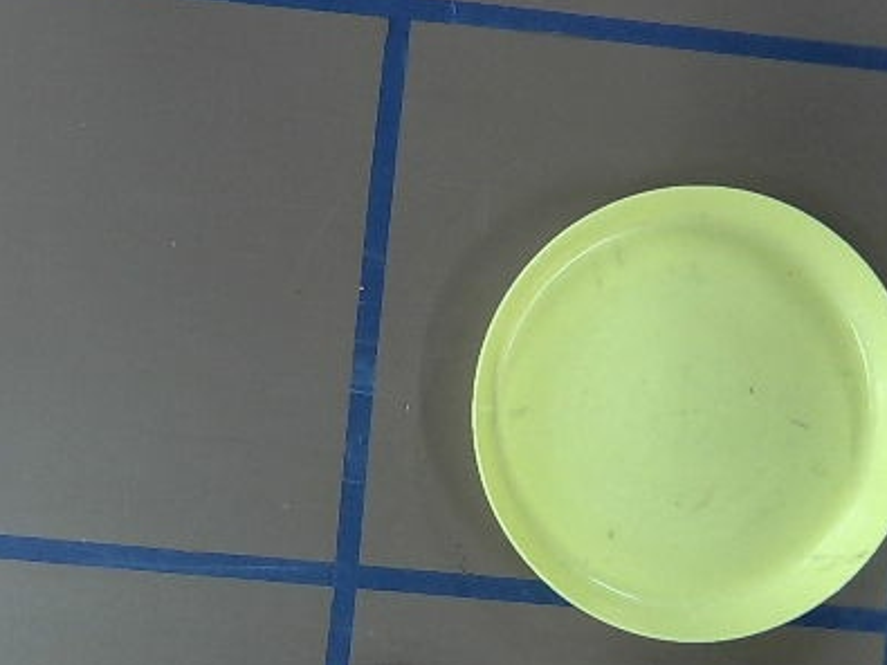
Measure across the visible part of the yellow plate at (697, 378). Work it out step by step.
True size ~ 18.3 cm
Opposite edges: (696, 187), (696, 639)
Size in pixels = 639 - 187 = 452 px
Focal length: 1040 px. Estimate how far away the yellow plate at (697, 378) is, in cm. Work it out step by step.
Depth = focal length * true size / size in pixels = 1040 * 18.3 / 452 = 42.1 cm
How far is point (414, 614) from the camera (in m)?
0.43
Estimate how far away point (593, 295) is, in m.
0.43
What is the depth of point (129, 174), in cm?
42.4
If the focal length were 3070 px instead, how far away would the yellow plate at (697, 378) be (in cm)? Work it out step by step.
Depth = focal length * true size / size in pixels = 3070 * 18.3 / 452 = 124.3 cm
